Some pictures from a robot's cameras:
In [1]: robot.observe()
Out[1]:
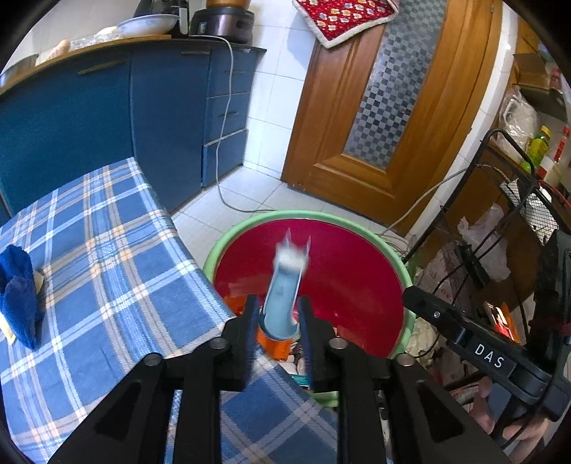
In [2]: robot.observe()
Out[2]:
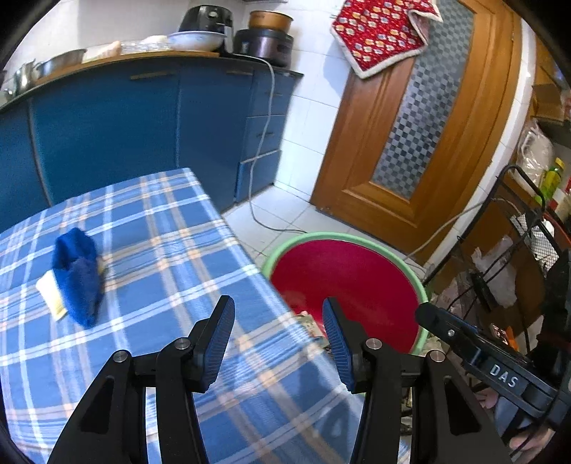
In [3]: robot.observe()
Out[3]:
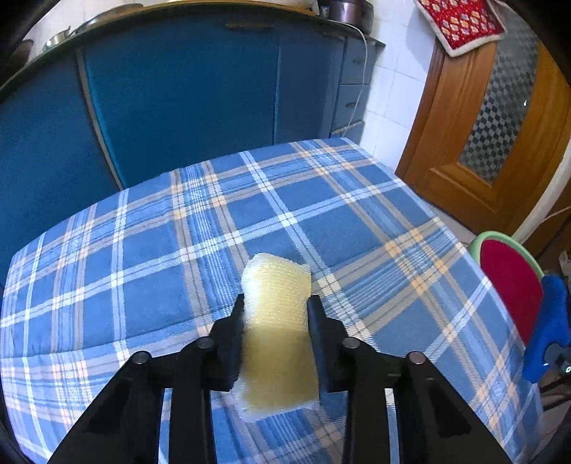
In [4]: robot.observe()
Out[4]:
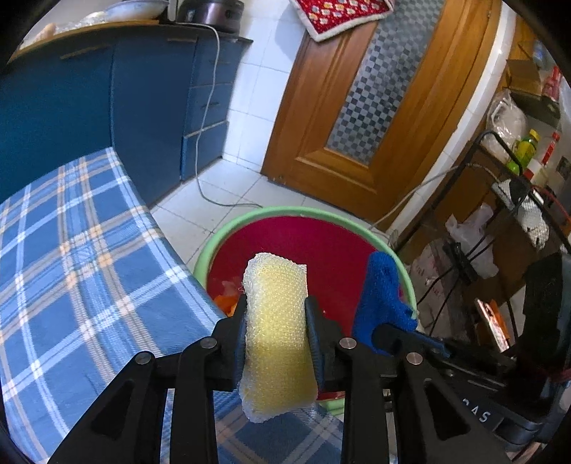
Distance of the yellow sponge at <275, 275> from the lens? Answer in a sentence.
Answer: The depth at the yellow sponge at <275, 275> is 10.7 cm.
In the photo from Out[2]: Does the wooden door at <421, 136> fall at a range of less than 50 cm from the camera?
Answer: no
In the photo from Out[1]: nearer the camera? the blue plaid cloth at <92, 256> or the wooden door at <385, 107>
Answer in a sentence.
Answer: Between the wooden door at <385, 107> and the blue plaid cloth at <92, 256>, the nearer to the camera turns out to be the blue plaid cloth.
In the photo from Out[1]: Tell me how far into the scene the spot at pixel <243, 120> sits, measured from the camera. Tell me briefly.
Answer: The spot at pixel <243, 120> sits 112.8 cm from the camera.
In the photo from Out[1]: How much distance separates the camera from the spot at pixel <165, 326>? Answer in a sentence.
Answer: The spot at pixel <165, 326> appears at a camera distance of 14.5 cm.
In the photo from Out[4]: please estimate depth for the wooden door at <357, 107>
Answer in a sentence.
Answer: The distance between the lens and the wooden door at <357, 107> is 86.7 cm.
